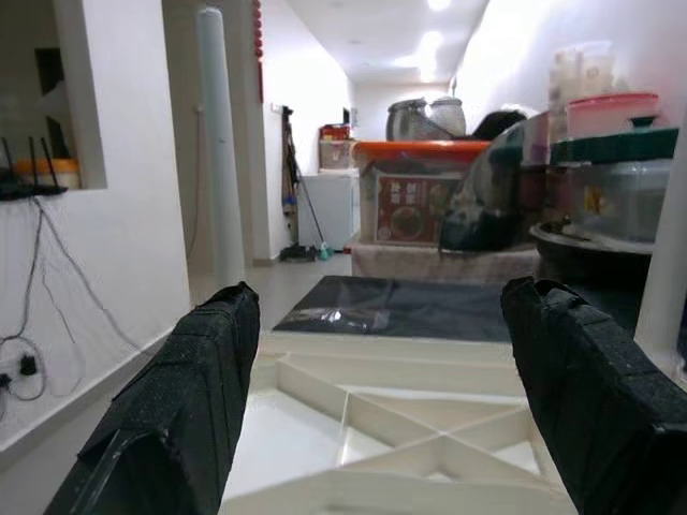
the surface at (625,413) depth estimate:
6.4 cm
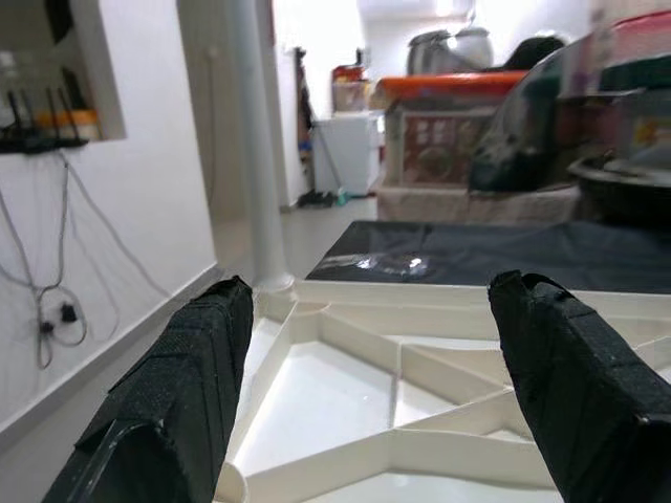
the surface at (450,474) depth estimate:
26.5 cm
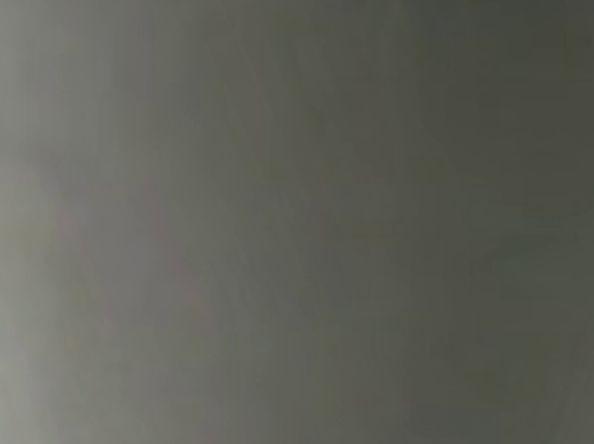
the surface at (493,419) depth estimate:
4.5 cm
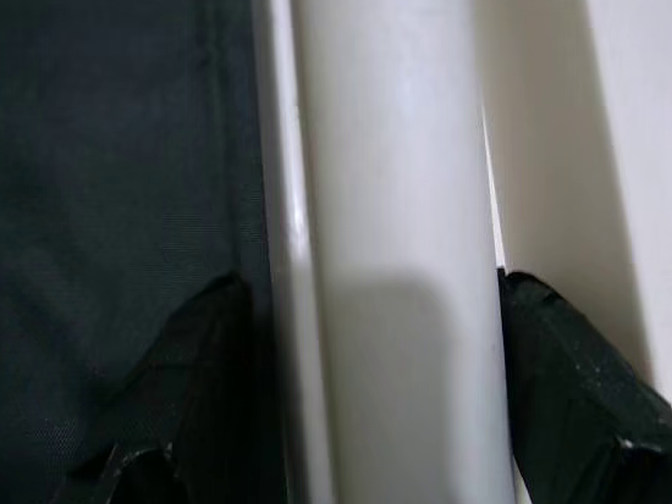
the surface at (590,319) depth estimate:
8.7 cm
